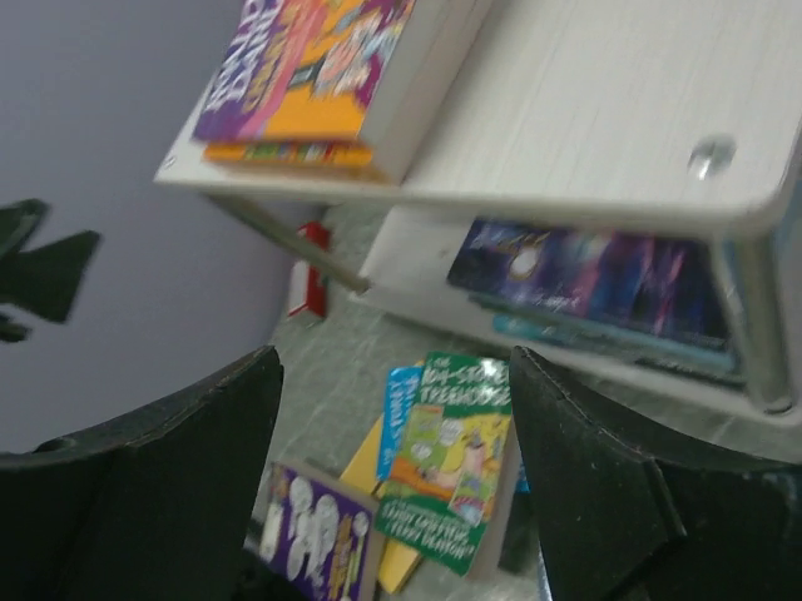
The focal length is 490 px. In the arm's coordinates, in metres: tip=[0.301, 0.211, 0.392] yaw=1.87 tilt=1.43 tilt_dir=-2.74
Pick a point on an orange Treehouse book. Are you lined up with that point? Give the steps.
Orange Treehouse book: at (298, 75)
Going straight down, the gripper lands at: (447, 386)
Gap right in the image: about -0.060 m
Gap up in the image: about 0.170 m
Image right, in the arm's axes = (cos(yaw), sin(yaw)) = (cos(1.87), sin(1.87)) = (-0.295, 0.956)
Image up, in the arm's axes = (-sin(yaw), cos(yaw)) = (-0.956, -0.295)
Move = gap right * image right + gap up * image up = -0.060 * (-0.295, 0.956) + 0.170 * (-0.956, -0.295) = (-0.145, -0.108) m
Goal = tip + move = (0.301, 0.211) + (-0.145, -0.108) = (0.156, 0.103) m
Distance to move = sqrt((-0.145)^2 + (-0.108)^2) = 0.181 m
Lined up (within 0.02 m)? 0.181 >= 0.02, so no
